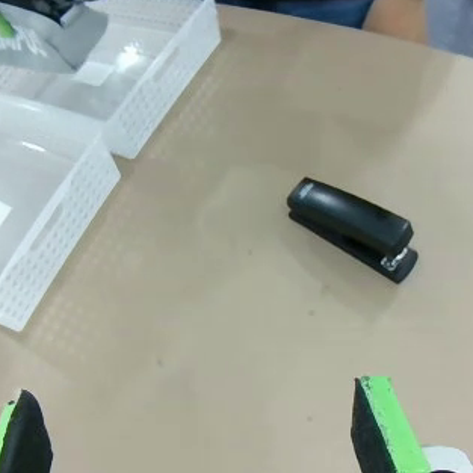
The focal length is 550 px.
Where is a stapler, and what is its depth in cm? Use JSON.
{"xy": [352, 228], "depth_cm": 42.8}
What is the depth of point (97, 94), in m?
0.62
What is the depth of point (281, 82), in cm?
57.1
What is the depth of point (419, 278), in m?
0.45
